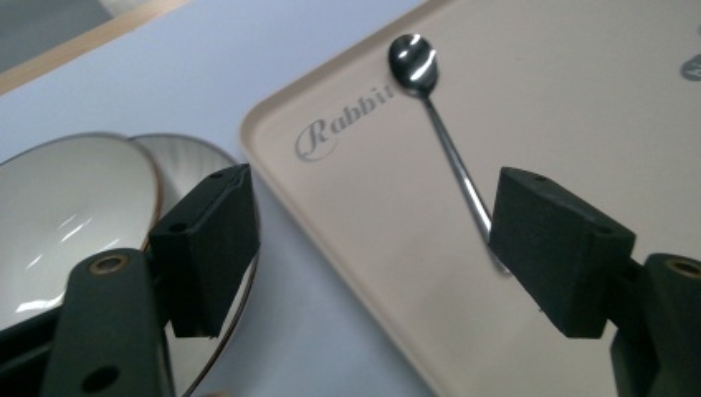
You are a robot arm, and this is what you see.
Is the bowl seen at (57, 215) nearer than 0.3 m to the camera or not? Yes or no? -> yes
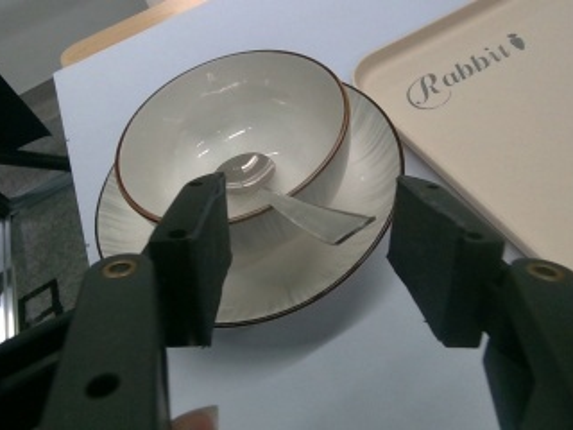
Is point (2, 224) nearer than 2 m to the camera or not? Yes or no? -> yes
